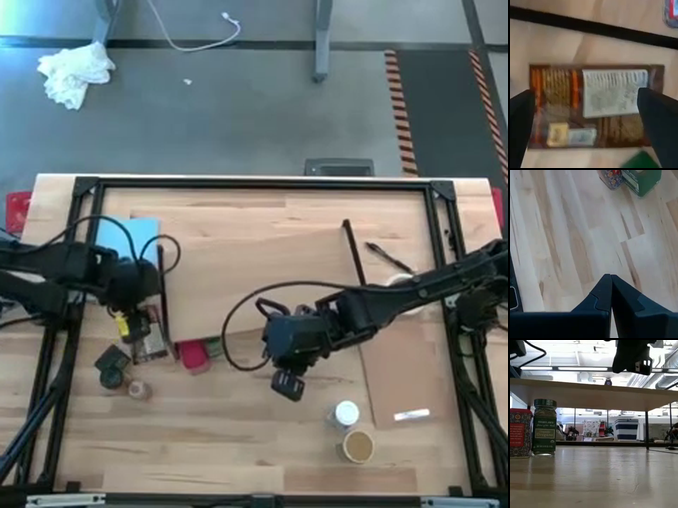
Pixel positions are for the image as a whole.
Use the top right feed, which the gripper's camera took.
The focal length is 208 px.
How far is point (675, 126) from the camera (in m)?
0.075
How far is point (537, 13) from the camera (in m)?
0.161
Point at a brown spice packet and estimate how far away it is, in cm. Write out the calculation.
Position in the image: (594, 103)
Edges: (596, 65), (596, 147)
Apparent span = 147 - 65 = 82 px
True span ~ 7.3 cm
Distance = focal length * true span / apparent span = 208 * 7.3 / 82 = 18.5 cm
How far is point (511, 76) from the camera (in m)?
0.167
